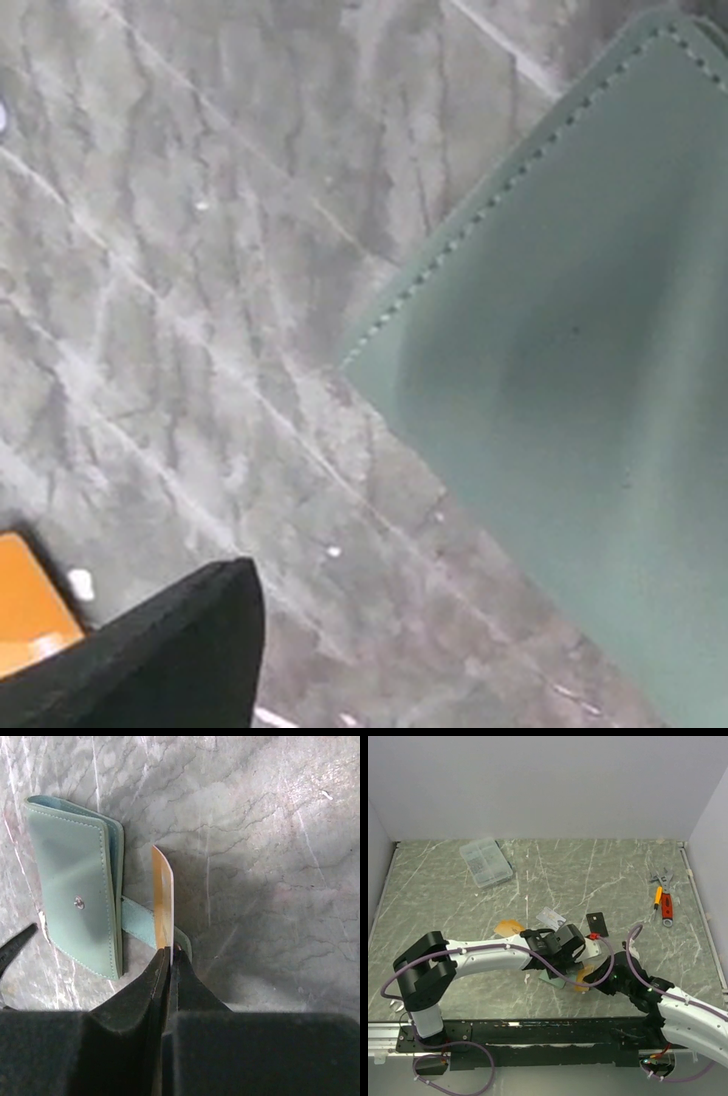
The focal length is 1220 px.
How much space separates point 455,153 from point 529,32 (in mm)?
21

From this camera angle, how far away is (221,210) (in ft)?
0.68

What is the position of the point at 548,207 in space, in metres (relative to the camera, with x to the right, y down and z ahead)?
(0.026, -0.021, 0.167)

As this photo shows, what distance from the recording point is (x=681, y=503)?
17.0 cm

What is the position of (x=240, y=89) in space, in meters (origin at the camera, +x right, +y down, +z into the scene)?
(-0.018, -0.043, 0.199)

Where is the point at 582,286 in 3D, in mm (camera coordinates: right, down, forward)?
(31, -11, 167)

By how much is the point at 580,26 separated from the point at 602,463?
62 mm

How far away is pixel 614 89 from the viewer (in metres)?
0.16

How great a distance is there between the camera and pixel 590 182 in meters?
0.16

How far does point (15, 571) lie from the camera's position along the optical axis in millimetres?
255

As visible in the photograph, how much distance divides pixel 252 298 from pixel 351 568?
0.168 ft

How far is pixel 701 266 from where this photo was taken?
15.8cm

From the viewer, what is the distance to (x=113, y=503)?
0.24m

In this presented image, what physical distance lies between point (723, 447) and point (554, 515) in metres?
0.03

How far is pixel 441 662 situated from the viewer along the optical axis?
0.716 ft

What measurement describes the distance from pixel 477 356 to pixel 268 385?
50 mm

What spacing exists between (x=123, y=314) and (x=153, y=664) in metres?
0.12

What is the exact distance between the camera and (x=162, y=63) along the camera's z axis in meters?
0.20
